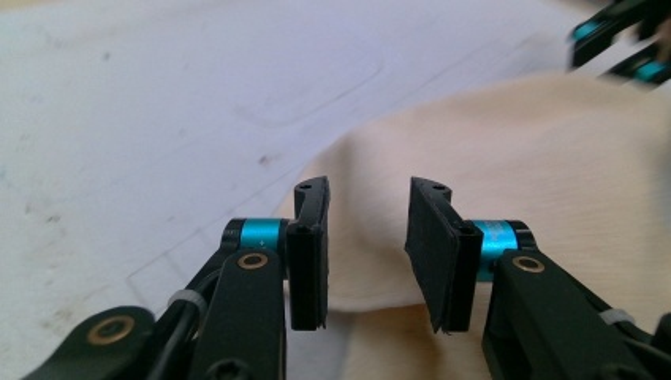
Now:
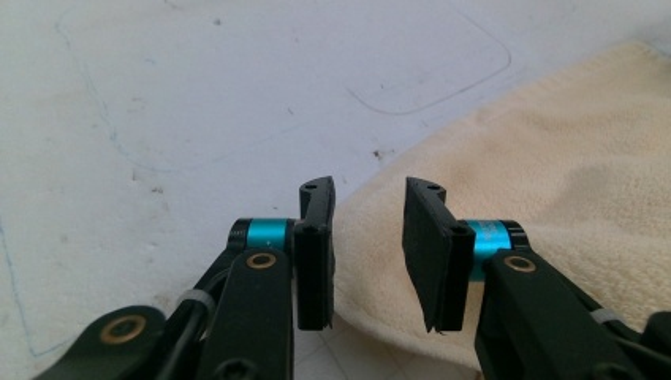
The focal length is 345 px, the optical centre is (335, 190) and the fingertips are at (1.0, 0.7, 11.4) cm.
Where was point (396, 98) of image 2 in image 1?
[280, 110]
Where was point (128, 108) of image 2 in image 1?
[17, 146]
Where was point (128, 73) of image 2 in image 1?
[13, 113]
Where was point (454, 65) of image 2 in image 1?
[333, 75]
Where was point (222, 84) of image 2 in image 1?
[114, 114]
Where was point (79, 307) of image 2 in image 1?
out of view
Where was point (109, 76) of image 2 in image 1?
out of view
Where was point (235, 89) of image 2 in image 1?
[127, 118]
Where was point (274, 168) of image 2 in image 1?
[171, 185]
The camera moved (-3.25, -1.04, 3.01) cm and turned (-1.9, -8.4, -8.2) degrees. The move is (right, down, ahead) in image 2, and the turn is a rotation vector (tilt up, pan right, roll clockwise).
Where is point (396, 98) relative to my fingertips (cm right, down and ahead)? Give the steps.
Match in image 1: (280, 110)
Lens distortion: small
Without the rotation = (280, 110) rotated by (1.9, 8.4, 8.2) degrees = (343, 95)
Parallax in x = 343 - 396 = -53 px
Pixels from centre = 343 - 335 = 8 px
Depth = (focal length · move right - pixels from centre · move ahead) / parallax = (345 · (-3.25) - 8 · 3.01) / (-53) = (-1121.25 - 24.08) / (-53) = -1145.33 / (-53) = 21.6 cm
Right of the camera = (x - centre x) · depth / focal length = (396 - 335) · 21.6 / 345 = 3.8 cm
Down from the camera = (y - centre y) · depth / focal length = (98 - 190) · 21.6 / 345 = -5.8 cm
Offset = (right, down, depth) - fingertips = (3.8, -5.8, 21.6) - (1.0, 0.7, 11.4) = (2.8, -6.5, 10.2) cm
Between the fingers? no
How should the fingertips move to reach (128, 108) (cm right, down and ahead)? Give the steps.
Match in image 1: (17, 146)
Lens distortion: small, but the parallax is too slight for a reliable depth
Estimated depth ≈ 18.9 cm
Right of the camera ≈ -11.5 cm
Down from the camera ≈ -4.5 cm
Offset = (right, down, depth) - fingertips = (-11.5, -4.5, 18.9) - (1.0, 0.7, 11.4) = (-12.5, -5.2, 7.5) cm
Between the fingers? no
